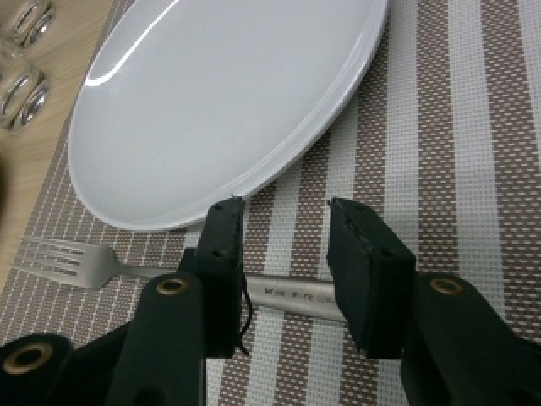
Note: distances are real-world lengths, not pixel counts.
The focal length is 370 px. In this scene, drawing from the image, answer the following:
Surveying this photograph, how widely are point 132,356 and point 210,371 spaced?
0.327 feet

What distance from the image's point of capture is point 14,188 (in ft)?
0.92

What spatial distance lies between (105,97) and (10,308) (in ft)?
0.48

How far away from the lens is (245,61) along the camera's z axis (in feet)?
0.63

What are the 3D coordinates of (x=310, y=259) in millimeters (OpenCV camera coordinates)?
(15, 21, 138)

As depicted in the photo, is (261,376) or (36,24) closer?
(261,376)

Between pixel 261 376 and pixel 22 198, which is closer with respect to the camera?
pixel 261 376

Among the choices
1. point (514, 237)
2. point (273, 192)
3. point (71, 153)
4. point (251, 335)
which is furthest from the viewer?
point (71, 153)

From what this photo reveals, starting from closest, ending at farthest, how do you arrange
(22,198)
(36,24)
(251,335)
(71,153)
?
(251,335) < (71,153) < (22,198) < (36,24)

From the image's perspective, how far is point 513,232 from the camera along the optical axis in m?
0.11

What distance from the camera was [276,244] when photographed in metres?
0.15

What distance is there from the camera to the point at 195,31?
0.23 m

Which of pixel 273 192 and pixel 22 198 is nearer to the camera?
pixel 273 192

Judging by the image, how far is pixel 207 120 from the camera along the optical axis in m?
0.19

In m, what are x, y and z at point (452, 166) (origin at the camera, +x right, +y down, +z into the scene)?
(0.061, -0.012, 0.127)

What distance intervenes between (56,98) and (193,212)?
9.34 inches

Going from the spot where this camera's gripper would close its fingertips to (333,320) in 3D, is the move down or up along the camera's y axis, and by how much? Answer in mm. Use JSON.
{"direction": "down", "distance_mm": 33}

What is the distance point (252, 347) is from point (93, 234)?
0.412 ft

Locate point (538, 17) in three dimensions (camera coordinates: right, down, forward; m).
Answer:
(0.094, -0.065, 0.132)

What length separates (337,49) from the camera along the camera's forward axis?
16.0 centimetres

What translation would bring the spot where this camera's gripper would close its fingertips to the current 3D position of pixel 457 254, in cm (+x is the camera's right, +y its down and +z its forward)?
(5.4, 1.0, 0.3)

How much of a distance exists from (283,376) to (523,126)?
0.11m

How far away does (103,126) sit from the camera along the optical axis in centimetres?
22.9

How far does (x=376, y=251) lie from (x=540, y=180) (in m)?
0.07

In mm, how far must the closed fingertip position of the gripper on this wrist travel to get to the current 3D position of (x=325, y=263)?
31

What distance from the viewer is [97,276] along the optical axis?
190 millimetres

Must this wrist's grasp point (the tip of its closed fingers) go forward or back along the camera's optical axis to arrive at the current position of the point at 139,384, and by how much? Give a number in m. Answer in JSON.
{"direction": "back", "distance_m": 0.067}
